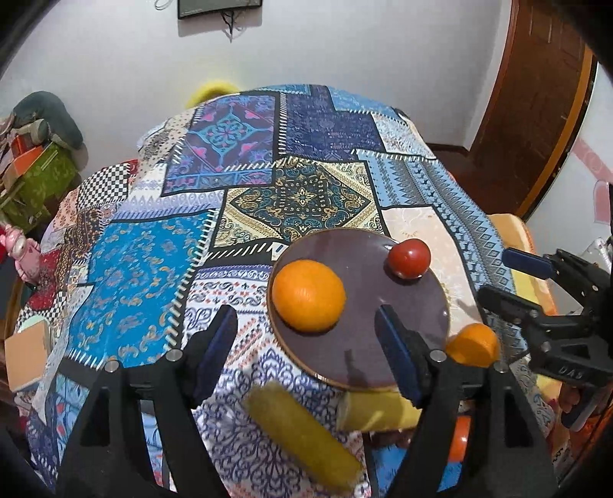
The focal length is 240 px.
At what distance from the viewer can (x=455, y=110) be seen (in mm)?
1420

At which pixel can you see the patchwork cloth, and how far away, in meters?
(146, 268), 0.252 meters

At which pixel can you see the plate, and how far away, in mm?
[360, 345], 203 mm

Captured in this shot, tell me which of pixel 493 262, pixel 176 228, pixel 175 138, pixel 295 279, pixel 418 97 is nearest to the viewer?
pixel 295 279

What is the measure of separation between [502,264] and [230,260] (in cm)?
35.6

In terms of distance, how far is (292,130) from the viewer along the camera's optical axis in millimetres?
397

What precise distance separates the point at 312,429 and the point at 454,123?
7.345 feet

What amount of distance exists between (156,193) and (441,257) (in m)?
0.455

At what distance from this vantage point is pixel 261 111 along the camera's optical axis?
414 millimetres

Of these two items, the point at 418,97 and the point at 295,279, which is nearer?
the point at 295,279

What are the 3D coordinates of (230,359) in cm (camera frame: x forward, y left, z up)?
(18.8, 6.9, -10.1)

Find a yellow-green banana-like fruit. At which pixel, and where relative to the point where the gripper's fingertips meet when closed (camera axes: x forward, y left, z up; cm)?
[302,433], offset (-0.2, 0.3, -9.6)

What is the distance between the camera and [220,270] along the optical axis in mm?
240

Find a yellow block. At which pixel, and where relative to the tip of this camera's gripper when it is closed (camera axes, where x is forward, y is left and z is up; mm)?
(377,409), offset (11, -54, -87)

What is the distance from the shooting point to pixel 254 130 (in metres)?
0.400

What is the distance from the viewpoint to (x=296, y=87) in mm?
512

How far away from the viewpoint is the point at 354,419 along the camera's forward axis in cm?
13.6

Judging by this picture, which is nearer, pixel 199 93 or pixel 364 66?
pixel 199 93

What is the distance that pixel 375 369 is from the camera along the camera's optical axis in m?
0.181

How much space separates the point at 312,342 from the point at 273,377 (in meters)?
0.047

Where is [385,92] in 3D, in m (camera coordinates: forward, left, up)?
(1.226, -0.511, 1.000)
